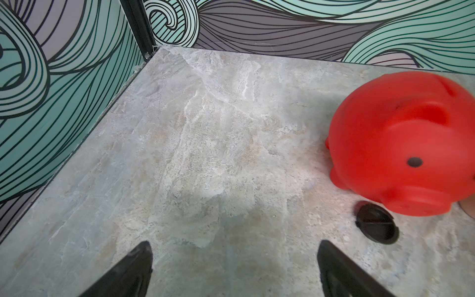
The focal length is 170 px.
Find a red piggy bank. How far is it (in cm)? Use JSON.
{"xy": [399, 142], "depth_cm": 11.6}
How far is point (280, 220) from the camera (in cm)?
17.1
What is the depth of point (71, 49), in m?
0.248
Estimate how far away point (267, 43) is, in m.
0.353
